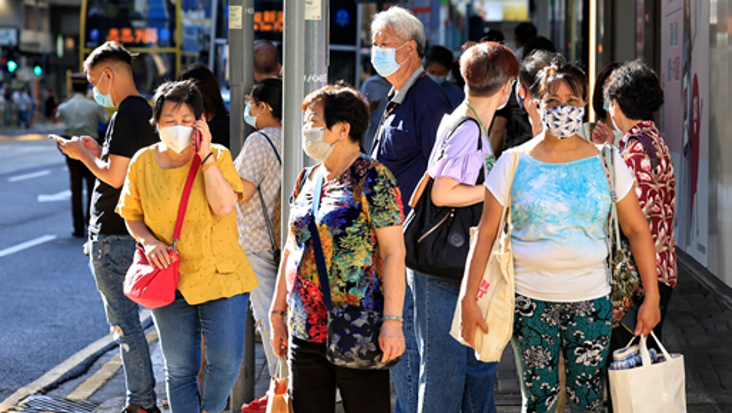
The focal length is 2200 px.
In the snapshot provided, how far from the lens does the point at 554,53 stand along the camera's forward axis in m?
10.7

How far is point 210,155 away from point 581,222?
2225 mm

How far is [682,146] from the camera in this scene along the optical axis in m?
13.2

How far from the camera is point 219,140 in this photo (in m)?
12.6

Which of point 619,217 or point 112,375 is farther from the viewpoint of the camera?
point 112,375

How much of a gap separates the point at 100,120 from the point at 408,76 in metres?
16.4

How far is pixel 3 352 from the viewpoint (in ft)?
50.8

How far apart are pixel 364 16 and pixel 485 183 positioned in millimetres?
39317

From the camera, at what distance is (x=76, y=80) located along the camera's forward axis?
24.8 metres

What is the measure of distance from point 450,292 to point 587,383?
4.07 ft

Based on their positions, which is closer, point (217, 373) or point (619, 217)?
point (619, 217)

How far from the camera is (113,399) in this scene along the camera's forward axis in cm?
1300

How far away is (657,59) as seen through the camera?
616 inches

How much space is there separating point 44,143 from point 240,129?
63.1 meters

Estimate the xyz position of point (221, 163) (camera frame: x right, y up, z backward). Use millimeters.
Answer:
(-615, 183, -9390)

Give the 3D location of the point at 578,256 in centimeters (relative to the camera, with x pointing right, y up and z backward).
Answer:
(73, -17, -759)

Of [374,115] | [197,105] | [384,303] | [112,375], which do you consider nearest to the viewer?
[384,303]

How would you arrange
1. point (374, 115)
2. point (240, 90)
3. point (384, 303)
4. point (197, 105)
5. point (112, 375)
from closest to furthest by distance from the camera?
1. point (384, 303)
2. point (197, 105)
3. point (240, 90)
4. point (112, 375)
5. point (374, 115)

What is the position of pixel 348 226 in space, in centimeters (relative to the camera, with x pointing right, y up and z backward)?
(-6, -7, -741)

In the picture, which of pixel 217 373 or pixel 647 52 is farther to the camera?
pixel 647 52

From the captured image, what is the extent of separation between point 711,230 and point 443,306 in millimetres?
3113

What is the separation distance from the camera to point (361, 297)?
24.3ft

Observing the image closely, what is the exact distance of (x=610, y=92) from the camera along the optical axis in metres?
9.39
